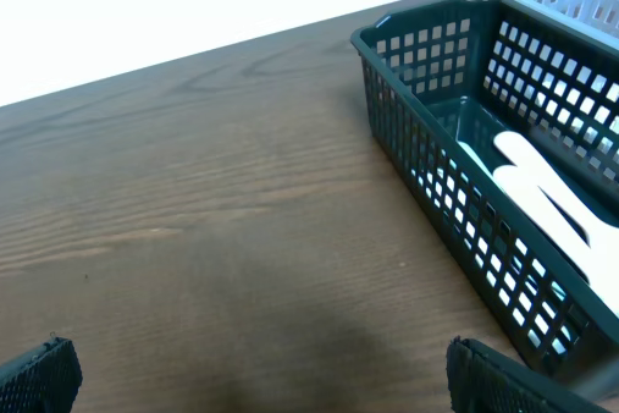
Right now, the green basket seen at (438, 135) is 18cm from the gripper tips.
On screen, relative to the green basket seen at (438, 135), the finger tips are lower.
